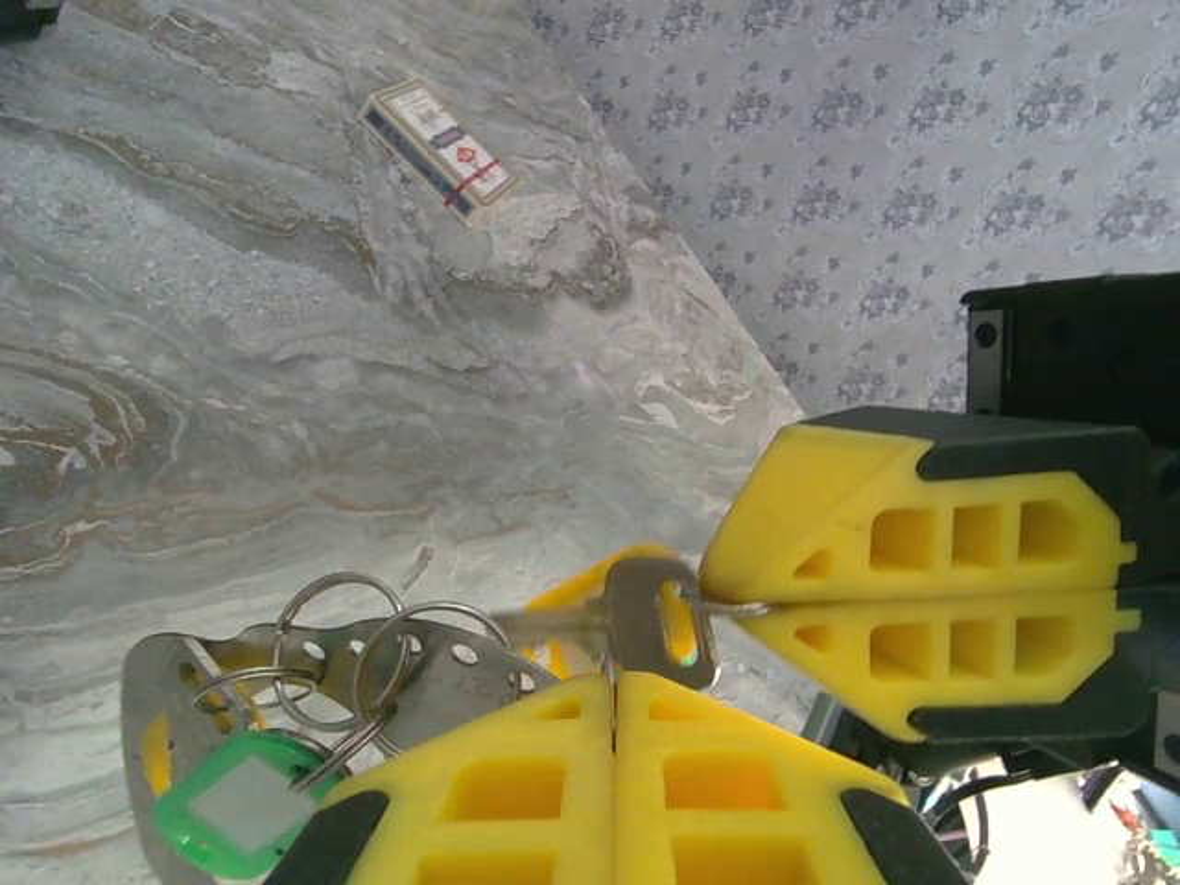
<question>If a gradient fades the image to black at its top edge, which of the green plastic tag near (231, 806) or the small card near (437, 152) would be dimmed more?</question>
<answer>the small card</answer>
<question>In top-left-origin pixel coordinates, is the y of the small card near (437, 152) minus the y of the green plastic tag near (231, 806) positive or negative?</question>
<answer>negative</answer>
